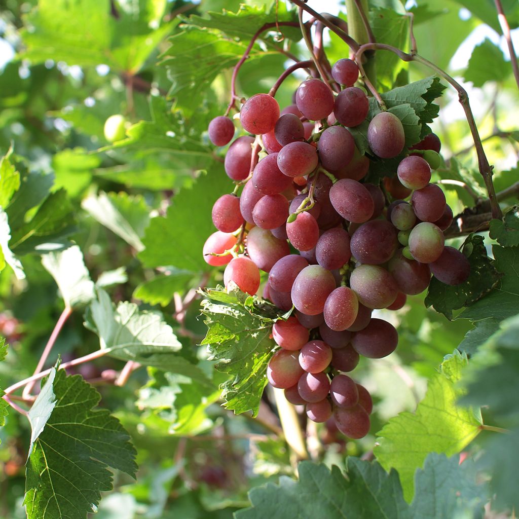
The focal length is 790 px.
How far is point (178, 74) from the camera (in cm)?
52.4
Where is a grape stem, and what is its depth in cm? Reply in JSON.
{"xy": [246, 56], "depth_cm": 47.1}
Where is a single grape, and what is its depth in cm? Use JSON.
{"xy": [312, 289], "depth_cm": 38.2}
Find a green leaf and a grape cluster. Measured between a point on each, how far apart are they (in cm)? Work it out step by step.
Green leaf: at (429, 426), depth ≈ 41.5 cm
Grape cluster: at (328, 235), depth ≈ 39.3 cm
Gap across the image ≈ 11.4 cm
Depth gap = 41.5 − 39.3 = 2.2 cm
Total distance = √(gap across the image² + depth gap²) = √(11.4² + 2.2²) = 11.6 cm
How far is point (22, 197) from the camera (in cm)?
57.6
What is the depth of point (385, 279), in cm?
38.4
